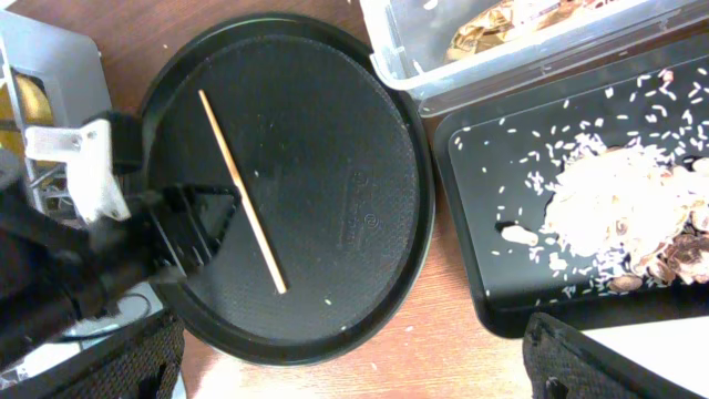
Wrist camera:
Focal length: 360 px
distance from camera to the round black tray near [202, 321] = 418 mm
